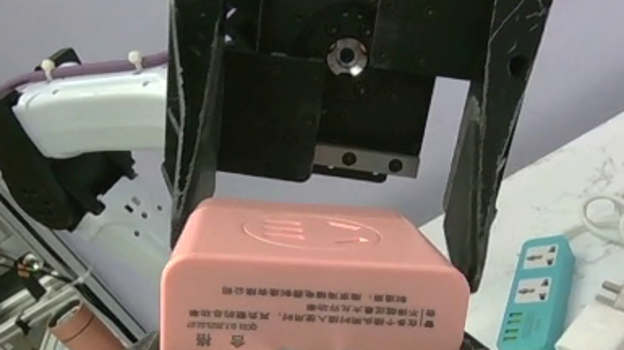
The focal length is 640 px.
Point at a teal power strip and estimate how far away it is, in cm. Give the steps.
Pixel: (538, 302)
Endpoints: (510, 297), (566, 308)
Span in the image = √((566 - 510)² + (308 - 297)²) = 57 px
Actual span ≈ 5.4 cm
Distance = focal length · actual span / span in the image = 640 · 5.4 / 57 = 60.6 cm
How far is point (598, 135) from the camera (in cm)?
83.1
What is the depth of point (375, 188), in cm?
90.9
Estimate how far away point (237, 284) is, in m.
0.12
